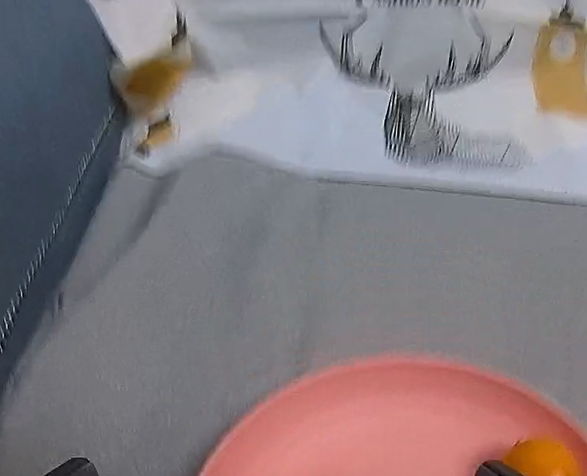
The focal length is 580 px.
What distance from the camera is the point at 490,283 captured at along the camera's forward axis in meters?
0.347

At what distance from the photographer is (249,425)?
24.1 cm

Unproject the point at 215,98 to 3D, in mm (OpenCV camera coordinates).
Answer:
(-69, -127, 506)

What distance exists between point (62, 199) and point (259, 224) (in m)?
0.132

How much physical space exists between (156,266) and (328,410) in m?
0.142

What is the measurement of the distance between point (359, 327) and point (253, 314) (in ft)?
0.196

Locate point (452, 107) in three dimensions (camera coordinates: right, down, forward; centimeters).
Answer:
(14.0, -11.9, 49.1)

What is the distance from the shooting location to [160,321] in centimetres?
30.7

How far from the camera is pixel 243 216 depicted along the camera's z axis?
0.383 m

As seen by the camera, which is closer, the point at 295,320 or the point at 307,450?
the point at 307,450

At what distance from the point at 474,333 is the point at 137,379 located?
0.620 feet

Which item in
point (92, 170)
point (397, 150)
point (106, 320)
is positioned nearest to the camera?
point (106, 320)

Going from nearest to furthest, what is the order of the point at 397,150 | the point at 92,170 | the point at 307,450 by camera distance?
the point at 307,450 < the point at 92,170 < the point at 397,150

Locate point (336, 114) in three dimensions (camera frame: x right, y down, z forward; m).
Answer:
(0.037, -0.107, 0.487)

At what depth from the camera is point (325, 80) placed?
1.712ft

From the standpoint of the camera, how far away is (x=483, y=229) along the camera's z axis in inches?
15.15

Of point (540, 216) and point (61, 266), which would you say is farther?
point (540, 216)

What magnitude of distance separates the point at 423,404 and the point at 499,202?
201mm

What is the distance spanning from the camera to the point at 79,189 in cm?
37.9

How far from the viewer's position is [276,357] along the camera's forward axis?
299 millimetres

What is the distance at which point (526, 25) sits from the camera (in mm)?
493

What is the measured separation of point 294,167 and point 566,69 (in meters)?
0.301

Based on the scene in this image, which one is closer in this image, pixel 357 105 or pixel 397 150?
pixel 397 150
